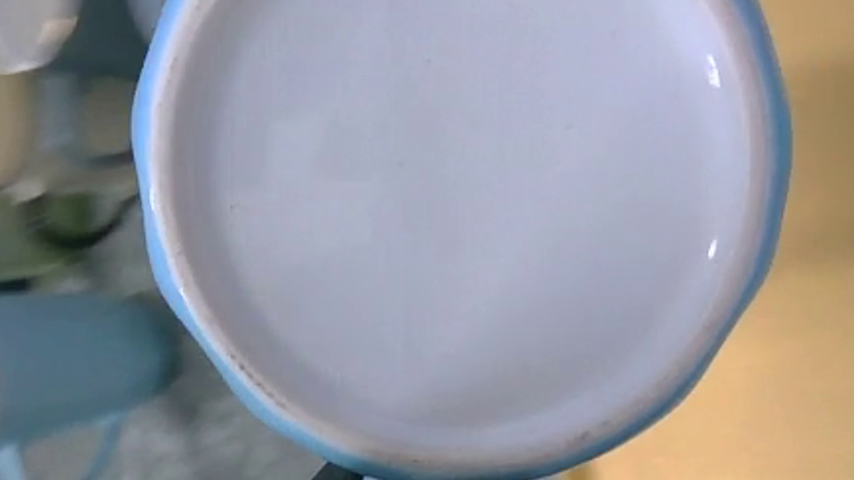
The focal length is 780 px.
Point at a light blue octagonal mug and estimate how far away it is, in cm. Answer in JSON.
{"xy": [463, 130], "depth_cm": 8.8}
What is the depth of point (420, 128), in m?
0.088
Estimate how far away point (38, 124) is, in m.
0.366
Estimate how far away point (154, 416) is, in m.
0.480
